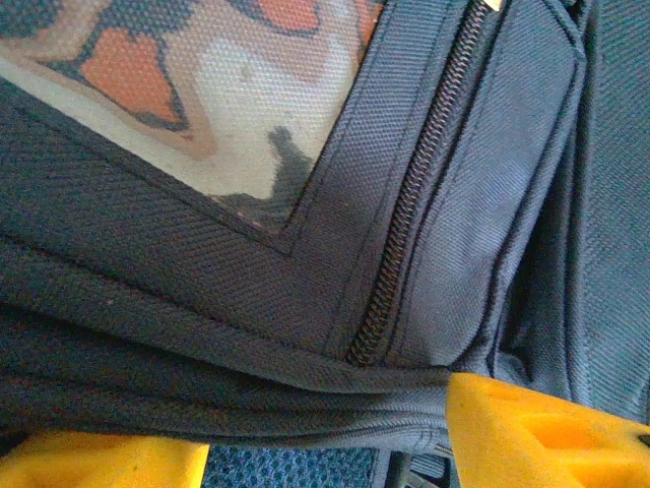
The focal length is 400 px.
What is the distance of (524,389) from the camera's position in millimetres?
81

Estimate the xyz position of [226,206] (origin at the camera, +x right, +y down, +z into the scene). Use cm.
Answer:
(-2.1, -0.9, 8.7)

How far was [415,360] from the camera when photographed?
109 millimetres

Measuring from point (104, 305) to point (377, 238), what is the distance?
0.220 ft

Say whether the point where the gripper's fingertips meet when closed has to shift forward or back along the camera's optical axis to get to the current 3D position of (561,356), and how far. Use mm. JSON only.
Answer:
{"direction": "forward", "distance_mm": 38}

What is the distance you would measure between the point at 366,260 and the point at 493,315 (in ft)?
0.166

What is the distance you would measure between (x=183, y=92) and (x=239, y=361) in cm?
5.6

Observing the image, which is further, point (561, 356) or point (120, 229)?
point (561, 356)

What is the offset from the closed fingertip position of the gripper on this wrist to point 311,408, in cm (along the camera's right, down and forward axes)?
(-0.4, 0.3, -0.3)

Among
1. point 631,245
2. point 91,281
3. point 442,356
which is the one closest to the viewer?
point 91,281

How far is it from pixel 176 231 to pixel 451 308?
8.0 centimetres

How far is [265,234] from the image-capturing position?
0.091m

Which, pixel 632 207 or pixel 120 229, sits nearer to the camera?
pixel 120 229

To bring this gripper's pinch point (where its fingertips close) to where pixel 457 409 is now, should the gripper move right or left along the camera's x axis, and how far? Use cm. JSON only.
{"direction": "right", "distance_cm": 2.8}

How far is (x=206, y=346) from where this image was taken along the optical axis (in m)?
0.076

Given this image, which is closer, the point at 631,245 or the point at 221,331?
the point at 221,331

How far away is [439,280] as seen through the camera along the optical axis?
0.381ft

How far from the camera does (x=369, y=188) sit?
0.348 feet

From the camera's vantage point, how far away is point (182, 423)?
0.233 ft

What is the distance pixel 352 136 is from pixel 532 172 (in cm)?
6.7

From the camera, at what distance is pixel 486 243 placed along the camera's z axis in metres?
0.127

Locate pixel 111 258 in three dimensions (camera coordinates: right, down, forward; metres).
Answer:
(-0.039, 0.002, 0.073)

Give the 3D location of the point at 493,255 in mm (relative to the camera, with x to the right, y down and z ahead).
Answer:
(55, 3, 129)

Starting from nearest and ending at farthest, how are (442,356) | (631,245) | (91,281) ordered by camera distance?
1. (91,281)
2. (442,356)
3. (631,245)

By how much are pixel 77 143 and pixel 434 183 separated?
0.088 metres

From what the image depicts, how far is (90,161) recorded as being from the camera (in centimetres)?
7.3

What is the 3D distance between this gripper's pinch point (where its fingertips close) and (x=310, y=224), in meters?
0.040
